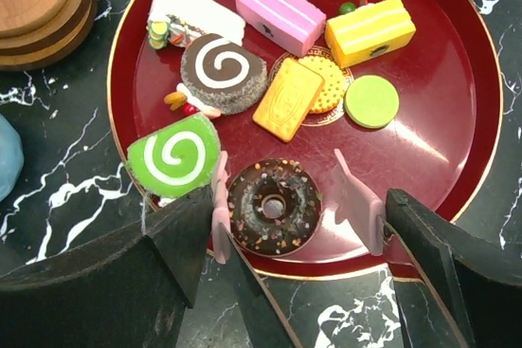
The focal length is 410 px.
1. From the camera's view, which of the two is not the rightmost: the chocolate donut at x=273, y=197 or the yellow cake slice at x=368, y=32?
the chocolate donut
2. To make the chocolate donut at x=273, y=197 bump the yellow cake slice at x=368, y=32 by a sideways shove, should the shove go leftward or rightward, as the camera sees it?
rightward
3. In OpenGL-style texture coordinates with v = 0 at the bottom of the image, which has the greater v, the yellow cake slice at x=368, y=32 or the chocolate donut at x=273, y=197?
the yellow cake slice
